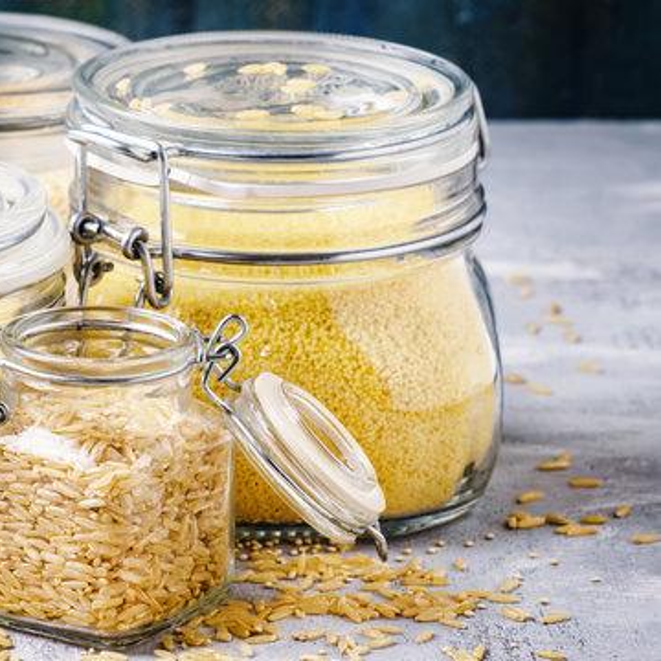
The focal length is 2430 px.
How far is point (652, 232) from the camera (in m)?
0.823
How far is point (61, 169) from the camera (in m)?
0.651
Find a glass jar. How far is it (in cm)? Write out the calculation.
Location: (307, 235)
Opposite edges: (149, 41), (491, 470)
Span in pixels = √((491 − 149)² + (470 − 41)²) = 549 px
Real span ≈ 13.1 cm
Depth = focal length × real span / span in pixels = 2430 × 13.1 / 549 = 58.0 cm
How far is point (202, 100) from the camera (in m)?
0.597
